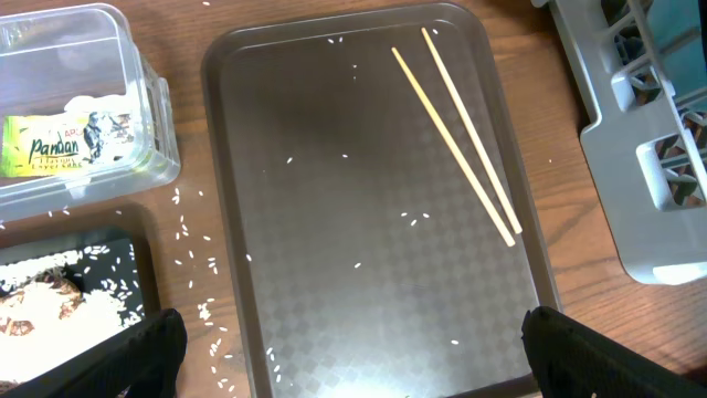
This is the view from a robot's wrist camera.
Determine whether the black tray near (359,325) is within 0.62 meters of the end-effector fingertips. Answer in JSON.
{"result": true}
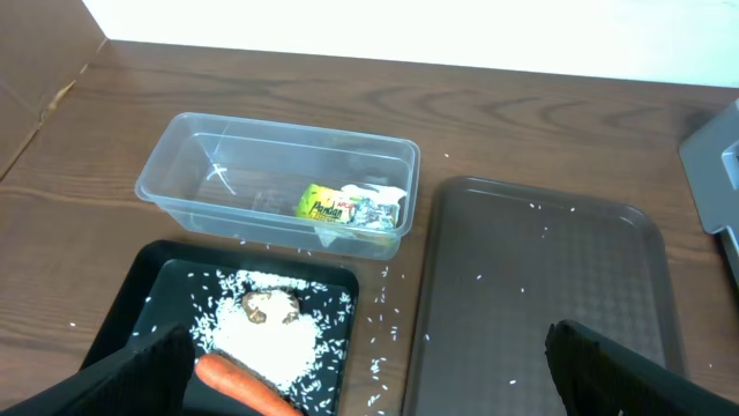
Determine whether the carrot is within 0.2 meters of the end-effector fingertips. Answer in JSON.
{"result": false}
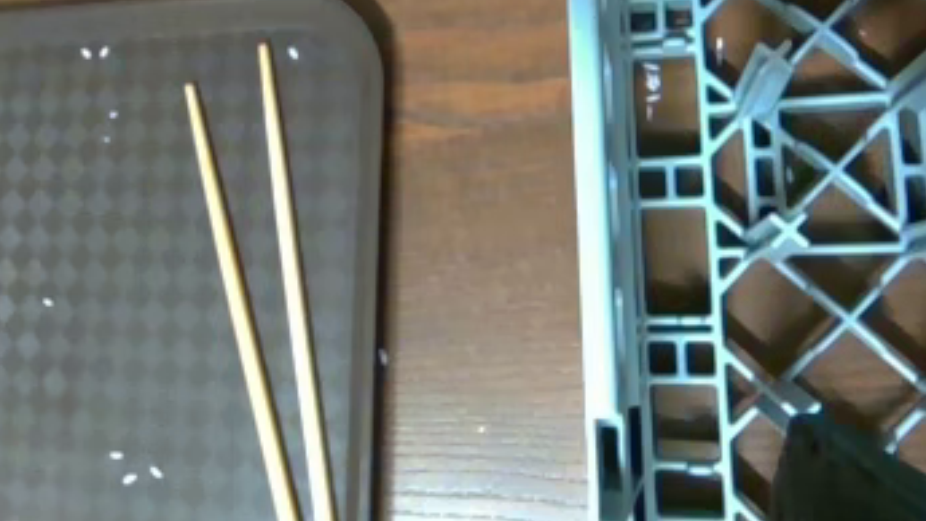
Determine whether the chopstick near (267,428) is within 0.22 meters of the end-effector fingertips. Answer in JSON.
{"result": false}
